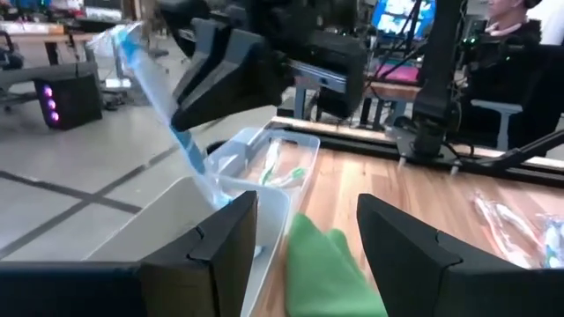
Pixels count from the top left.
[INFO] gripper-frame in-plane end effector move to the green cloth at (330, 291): 3.8cm to the right and 17.5cm down
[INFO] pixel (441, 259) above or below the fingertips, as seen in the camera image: below
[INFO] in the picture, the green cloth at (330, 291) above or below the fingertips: below
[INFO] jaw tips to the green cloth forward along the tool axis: 13.7cm
